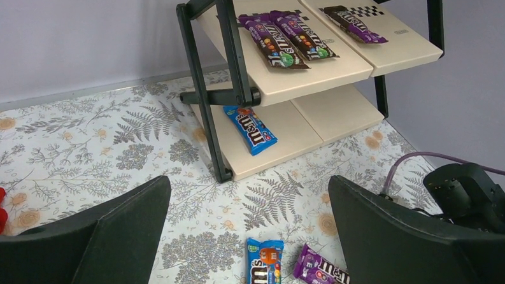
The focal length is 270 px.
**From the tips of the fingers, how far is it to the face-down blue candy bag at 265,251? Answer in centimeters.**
Around 33.7cm, I'd say.

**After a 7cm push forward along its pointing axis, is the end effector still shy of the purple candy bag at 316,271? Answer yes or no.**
No

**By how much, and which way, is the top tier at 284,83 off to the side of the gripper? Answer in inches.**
Roughly 1.7in right.

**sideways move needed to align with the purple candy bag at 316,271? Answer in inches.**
Should be 4.0in right.

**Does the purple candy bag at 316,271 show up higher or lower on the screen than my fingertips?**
The purple candy bag at 316,271 is lower in the photo.

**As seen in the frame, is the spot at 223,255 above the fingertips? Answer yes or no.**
No.

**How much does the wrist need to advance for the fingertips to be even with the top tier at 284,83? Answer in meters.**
Close to 0.226m.

